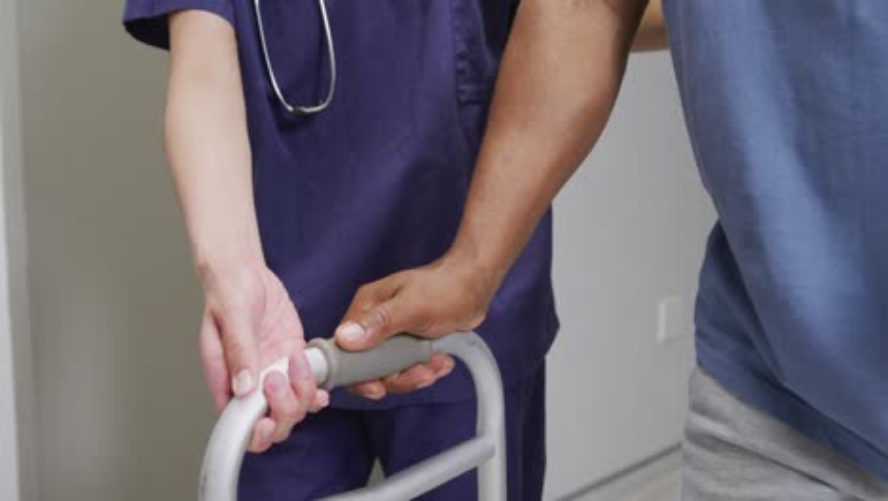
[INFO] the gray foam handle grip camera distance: 1.43 meters.
